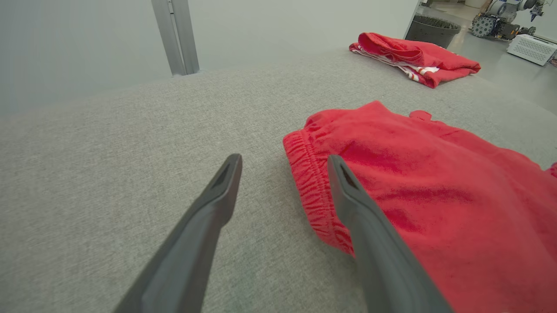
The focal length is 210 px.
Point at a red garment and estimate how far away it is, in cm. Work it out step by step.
Location: (432, 65)
Endpoints: (359, 35), (460, 77)
Size in pixels = √((460 - 359)² + (77 - 35)²) = 109 px
Physical size ≈ 19.2 cm
Depth = focal length × physical size / size in pixels = 210 × 19.2 / 109 = 37.0 cm
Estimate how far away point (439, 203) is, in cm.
10.8
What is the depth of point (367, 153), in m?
0.120
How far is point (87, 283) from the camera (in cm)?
11.1
